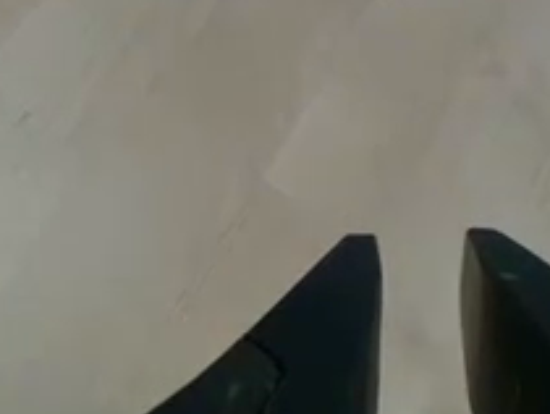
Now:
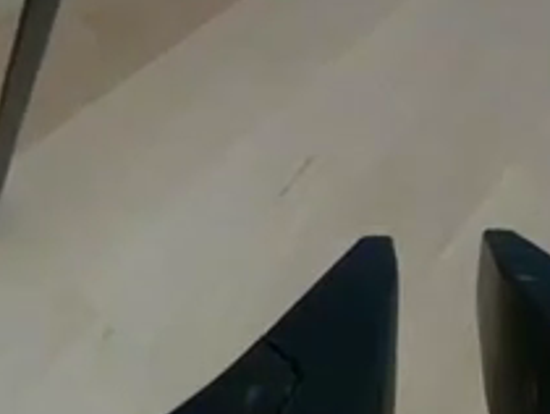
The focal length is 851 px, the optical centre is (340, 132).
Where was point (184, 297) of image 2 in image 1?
[102, 69]
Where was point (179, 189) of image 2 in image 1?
out of view
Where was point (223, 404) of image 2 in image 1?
on the gripper
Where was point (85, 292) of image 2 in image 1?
out of view
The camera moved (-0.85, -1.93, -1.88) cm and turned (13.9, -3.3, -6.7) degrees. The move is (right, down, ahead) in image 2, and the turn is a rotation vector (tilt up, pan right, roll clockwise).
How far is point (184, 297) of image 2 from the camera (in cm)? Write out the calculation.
Match in image 1: (102, 69)
Lens distortion: small
Corrected for the turn = (102, 69) rotated by (-13.9, 3.3, 6.7) degrees = (149, 251)
Parallax in y = 251 - 297 = -46 px
Pixels from centre = 251 - 132 = 119 px
Depth = (focal length · move down - pixels from centre · move ahead) / parallax = (851 · (-1.93) - 119 · (-1.88)) / (-46) = (-1642.43 - (-223.72)) / (-46) = -1418.71 / (-46) = 30.8 cm
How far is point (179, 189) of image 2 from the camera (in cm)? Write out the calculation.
Match in image 1: out of view, so can't triangulate
Estimated depth ≈ 32.5 cm
